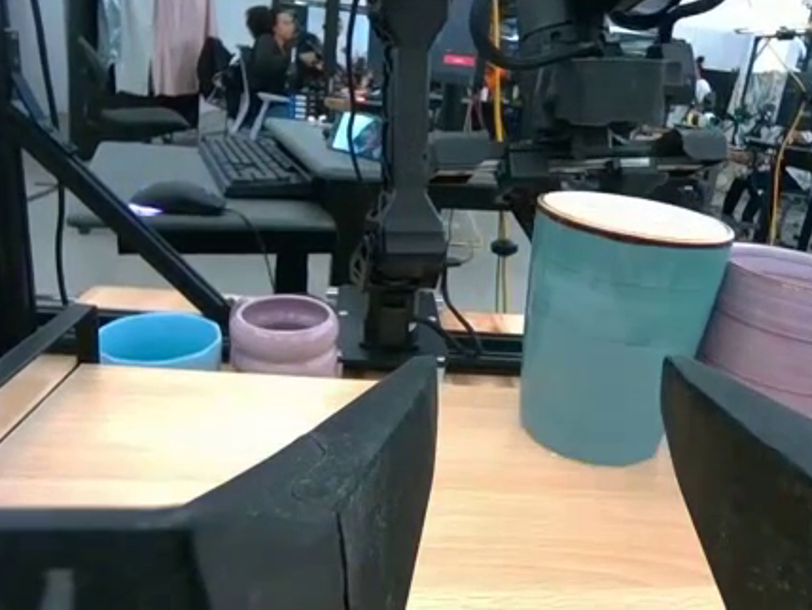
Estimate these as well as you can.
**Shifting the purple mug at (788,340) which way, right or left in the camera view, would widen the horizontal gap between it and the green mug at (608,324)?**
right

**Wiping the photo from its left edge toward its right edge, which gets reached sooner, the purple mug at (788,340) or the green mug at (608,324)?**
the green mug

